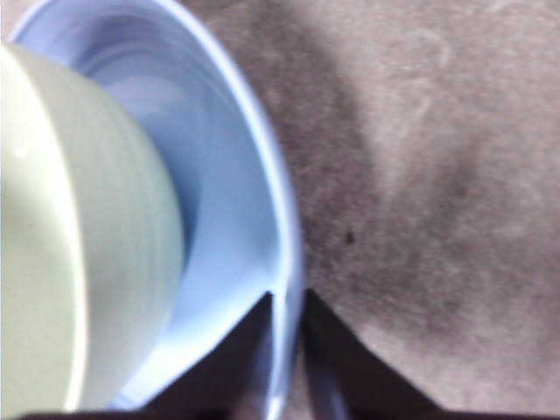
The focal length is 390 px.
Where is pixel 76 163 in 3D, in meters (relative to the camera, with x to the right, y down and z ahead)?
(-0.051, -0.011, 0.097)

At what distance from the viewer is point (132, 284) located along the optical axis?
106mm

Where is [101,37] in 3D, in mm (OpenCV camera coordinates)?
(-72, -66, 153)

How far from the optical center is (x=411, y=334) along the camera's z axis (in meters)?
0.114

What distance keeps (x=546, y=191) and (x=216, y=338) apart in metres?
0.113

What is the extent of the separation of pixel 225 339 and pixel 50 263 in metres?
0.126

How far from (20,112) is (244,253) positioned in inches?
4.23

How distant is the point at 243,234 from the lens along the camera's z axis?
13.5 centimetres

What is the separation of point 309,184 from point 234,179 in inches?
1.04

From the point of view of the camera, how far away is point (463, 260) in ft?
0.343

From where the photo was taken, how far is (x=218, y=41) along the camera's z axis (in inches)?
5.55

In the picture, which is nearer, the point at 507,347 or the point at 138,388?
the point at 507,347

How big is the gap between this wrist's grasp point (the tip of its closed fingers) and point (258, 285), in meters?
0.015

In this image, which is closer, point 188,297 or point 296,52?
point 296,52

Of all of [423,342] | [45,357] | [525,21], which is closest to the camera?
[525,21]

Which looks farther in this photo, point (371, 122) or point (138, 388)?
point (138, 388)

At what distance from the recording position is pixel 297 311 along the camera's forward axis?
4.17 inches

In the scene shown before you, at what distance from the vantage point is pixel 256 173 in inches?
5.06

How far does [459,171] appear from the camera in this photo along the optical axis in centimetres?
10.3

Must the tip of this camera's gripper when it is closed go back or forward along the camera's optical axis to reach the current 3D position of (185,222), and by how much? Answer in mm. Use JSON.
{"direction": "forward", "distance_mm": 26}

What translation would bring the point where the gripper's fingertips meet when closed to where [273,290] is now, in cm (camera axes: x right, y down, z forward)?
(-0.5, -0.3, 0.6)

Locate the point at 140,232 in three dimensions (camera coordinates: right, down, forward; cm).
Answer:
(-4.1, 0.7, 11.0)

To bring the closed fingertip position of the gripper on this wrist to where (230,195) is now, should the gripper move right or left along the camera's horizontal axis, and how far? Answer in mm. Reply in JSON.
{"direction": "left", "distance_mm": 21}

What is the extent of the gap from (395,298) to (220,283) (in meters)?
0.062

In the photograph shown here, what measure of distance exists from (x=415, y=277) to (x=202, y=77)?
9.4 cm

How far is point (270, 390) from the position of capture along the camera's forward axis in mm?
107

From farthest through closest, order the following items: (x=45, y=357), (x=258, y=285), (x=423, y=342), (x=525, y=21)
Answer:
1. (x=45, y=357)
2. (x=258, y=285)
3. (x=423, y=342)
4. (x=525, y=21)
